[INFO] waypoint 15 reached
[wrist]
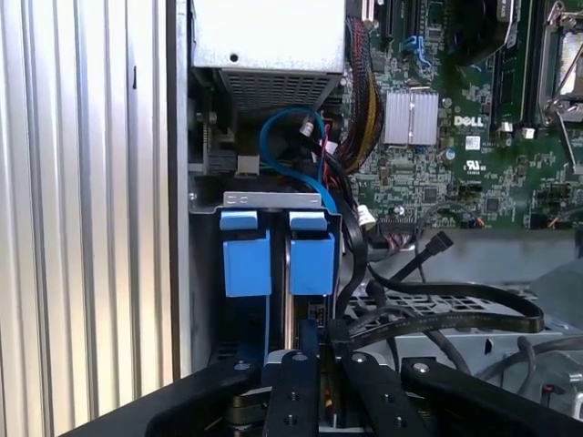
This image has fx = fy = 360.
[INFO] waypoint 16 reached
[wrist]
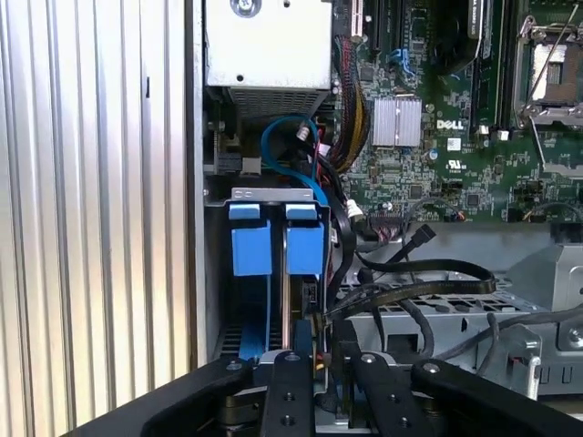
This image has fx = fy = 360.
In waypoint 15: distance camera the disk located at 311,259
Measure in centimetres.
16.7
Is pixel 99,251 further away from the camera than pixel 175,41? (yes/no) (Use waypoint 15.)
yes
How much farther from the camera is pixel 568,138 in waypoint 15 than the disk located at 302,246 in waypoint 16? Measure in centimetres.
11.6
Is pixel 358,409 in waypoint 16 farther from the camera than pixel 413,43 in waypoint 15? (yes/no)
no
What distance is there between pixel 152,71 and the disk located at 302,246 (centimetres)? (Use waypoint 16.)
24.1
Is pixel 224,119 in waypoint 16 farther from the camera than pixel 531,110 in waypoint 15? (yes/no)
no
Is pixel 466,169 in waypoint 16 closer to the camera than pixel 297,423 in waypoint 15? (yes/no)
no
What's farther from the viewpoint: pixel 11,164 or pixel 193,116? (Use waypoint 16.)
pixel 11,164
